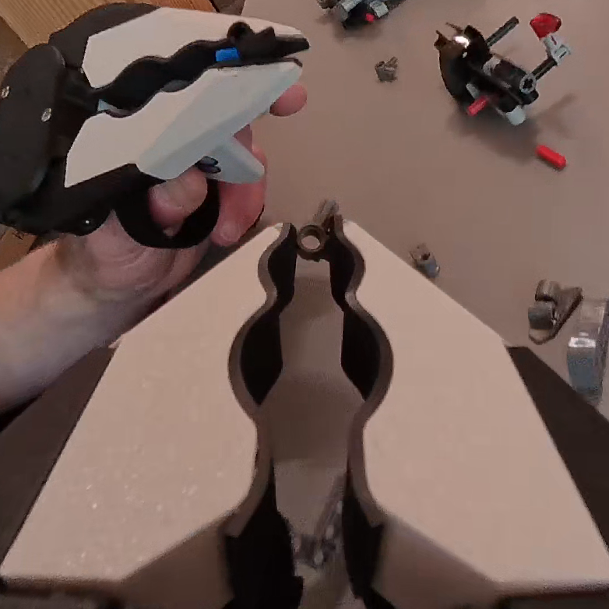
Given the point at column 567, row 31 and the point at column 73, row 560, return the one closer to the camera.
the point at column 73, row 560
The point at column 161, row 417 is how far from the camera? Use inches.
3.3 inches
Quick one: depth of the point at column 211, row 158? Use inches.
9.3 inches
